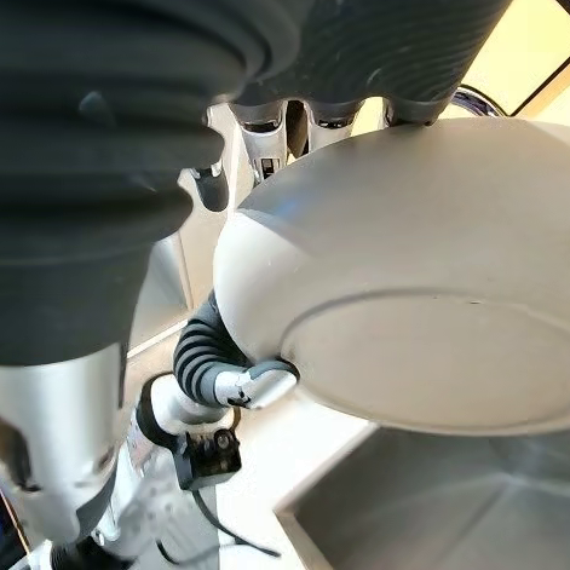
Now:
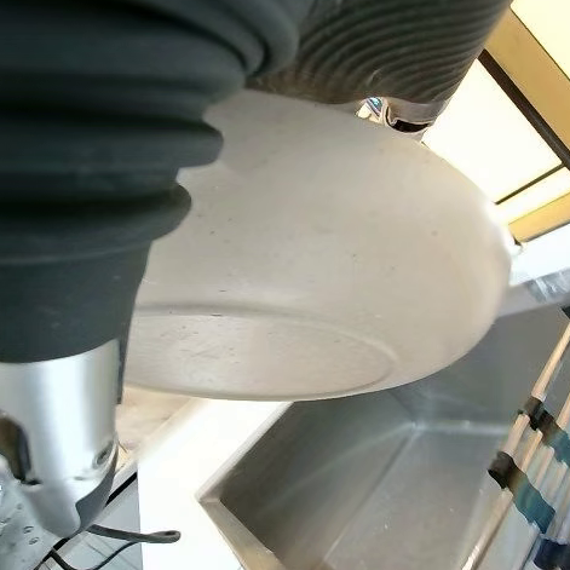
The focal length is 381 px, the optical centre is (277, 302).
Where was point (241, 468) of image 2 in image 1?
[318, 487]
